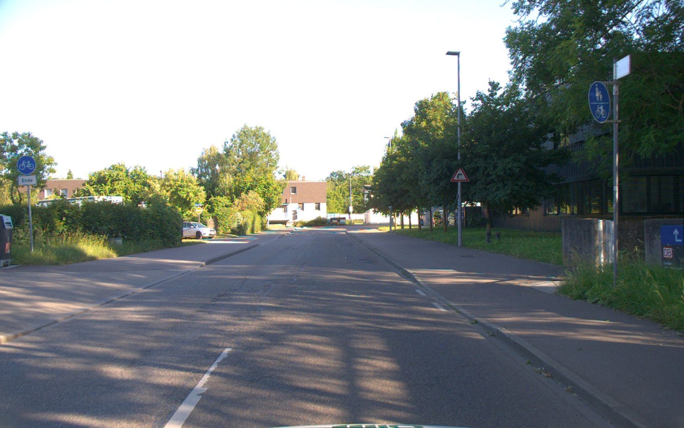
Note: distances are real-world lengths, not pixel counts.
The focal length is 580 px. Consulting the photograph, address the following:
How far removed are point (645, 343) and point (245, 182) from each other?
216 feet

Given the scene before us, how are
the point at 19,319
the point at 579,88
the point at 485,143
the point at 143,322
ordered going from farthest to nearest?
the point at 485,143
the point at 579,88
the point at 19,319
the point at 143,322

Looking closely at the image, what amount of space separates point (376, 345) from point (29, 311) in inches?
245

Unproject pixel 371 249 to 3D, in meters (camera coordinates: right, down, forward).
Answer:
(1.07, 1.67, 25.66)

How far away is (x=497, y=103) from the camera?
26381mm

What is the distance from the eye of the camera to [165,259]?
1942 centimetres

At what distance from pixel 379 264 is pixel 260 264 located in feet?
12.1

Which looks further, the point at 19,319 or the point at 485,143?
the point at 485,143

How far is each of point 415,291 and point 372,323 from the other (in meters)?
3.75

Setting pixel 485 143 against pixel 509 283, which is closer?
pixel 509 283

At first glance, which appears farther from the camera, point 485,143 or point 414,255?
point 485,143

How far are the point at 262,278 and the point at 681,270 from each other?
28.3 feet

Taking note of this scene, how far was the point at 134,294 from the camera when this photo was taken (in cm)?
1175

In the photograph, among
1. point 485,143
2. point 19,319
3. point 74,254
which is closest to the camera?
point 19,319

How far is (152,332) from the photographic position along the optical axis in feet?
24.5

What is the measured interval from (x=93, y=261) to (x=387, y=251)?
1079 cm

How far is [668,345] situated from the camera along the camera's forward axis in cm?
606

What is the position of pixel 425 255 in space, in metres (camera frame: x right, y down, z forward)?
(2.71, 1.50, 19.92)

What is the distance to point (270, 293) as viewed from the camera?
11.0 meters

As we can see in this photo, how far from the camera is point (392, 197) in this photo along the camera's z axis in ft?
151

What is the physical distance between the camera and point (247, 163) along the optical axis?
260 ft

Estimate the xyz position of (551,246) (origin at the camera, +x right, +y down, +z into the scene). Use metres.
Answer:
(6.53, 1.09, 18.42)

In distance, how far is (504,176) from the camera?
25.7 meters
